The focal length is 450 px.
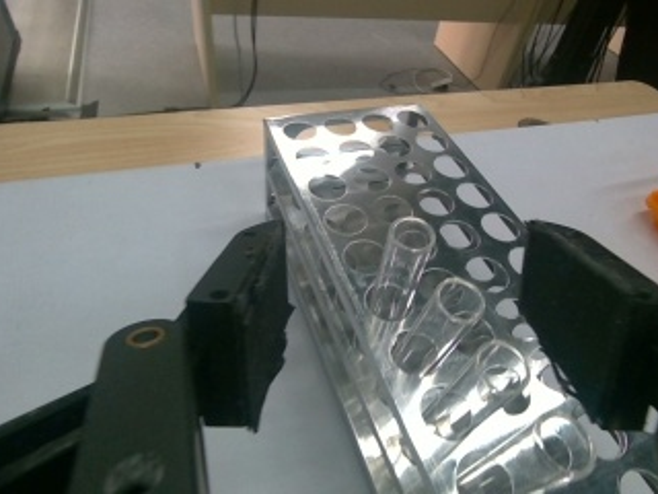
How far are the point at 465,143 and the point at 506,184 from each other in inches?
2.28

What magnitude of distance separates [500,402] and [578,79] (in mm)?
1543

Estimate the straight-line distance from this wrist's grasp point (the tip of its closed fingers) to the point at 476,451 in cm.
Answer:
7.3

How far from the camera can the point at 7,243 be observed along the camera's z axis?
0.878 ft

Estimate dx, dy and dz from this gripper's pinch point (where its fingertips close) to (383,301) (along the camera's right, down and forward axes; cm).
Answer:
(0.4, 1.9, 6.2)

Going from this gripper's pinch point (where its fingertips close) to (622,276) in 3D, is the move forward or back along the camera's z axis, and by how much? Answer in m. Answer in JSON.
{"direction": "back", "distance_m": 0.036}

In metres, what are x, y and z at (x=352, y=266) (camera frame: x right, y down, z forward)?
(0.010, 0.008, 0.184)

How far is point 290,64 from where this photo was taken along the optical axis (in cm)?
188.5

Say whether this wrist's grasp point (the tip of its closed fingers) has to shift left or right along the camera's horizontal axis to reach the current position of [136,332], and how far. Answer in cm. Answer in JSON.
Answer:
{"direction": "left", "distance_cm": 4.8}

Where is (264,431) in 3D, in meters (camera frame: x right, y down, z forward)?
(-0.030, 0.085, 0.208)

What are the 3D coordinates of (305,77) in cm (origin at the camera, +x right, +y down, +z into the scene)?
(-9.3, -69.0, 182.4)

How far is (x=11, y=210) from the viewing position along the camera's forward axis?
0.935 ft

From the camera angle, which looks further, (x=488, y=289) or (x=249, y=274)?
(x=488, y=289)

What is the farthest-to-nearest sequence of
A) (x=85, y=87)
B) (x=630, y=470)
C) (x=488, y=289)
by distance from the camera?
(x=85, y=87)
(x=488, y=289)
(x=630, y=470)

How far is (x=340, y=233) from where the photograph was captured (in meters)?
0.196

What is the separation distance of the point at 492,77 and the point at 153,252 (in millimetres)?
1864

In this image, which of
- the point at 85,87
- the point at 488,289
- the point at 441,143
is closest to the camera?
the point at 488,289

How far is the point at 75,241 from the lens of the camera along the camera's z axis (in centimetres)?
27.3

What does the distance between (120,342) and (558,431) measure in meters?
0.138

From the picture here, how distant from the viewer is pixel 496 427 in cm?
14.2

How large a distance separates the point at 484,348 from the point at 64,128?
0.373m

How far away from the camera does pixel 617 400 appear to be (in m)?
0.075

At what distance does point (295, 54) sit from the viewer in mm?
1958

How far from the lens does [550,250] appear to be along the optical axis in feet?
0.307

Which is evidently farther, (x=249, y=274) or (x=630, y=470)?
(x=630, y=470)

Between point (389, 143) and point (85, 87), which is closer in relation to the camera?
point (389, 143)

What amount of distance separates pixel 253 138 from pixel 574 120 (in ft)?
1.165
